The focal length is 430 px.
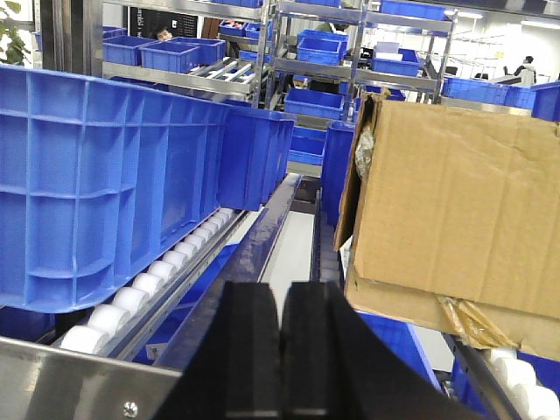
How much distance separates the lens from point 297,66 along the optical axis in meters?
2.646

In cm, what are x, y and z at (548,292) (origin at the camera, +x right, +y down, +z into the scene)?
(21.5, 8.0, 35.8)

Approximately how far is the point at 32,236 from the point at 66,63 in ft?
2.402

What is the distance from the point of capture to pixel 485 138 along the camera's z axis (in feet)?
1.166

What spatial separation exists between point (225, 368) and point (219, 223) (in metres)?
0.568

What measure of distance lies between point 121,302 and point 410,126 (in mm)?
278

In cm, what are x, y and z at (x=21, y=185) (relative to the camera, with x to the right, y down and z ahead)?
(-17.1, -0.6, 29.3)

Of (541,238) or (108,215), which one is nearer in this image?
(108,215)

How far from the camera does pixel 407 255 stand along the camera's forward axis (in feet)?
1.235

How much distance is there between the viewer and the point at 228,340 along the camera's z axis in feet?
0.284

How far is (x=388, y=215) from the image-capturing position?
14.79 inches

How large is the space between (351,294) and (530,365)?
150 mm

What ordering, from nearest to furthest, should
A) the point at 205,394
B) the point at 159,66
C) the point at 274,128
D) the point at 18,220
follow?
the point at 205,394
the point at 18,220
the point at 274,128
the point at 159,66

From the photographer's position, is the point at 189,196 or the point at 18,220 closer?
the point at 18,220

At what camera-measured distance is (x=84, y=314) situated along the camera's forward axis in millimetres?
348

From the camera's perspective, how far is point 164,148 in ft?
1.349

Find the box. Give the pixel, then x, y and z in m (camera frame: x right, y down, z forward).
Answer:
(455, 227), at (0.145, 0.028, 0.366)

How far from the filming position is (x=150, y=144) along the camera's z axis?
38.8cm
